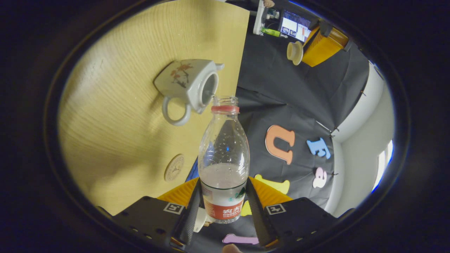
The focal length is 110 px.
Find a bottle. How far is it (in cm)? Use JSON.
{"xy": [224, 155], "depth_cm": 10.7}
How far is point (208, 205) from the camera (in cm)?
11.4
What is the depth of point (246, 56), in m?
0.71
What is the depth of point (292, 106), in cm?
96.6
